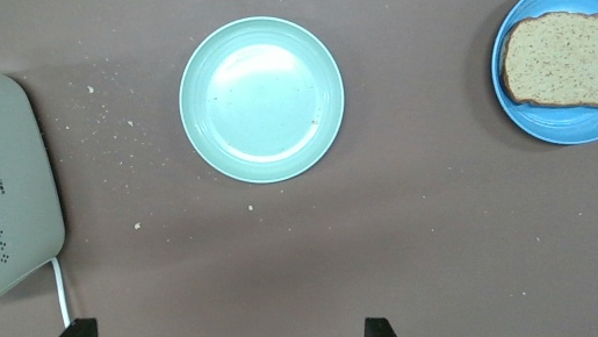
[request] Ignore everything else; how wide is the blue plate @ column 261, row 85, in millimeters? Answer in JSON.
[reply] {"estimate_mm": 197}
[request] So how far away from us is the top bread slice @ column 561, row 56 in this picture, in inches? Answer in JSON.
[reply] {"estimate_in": 20.7}
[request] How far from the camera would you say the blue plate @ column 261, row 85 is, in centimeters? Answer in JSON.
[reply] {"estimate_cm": 55.5}
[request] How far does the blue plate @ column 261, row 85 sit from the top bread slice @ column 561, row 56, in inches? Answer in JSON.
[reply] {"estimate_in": 14.0}
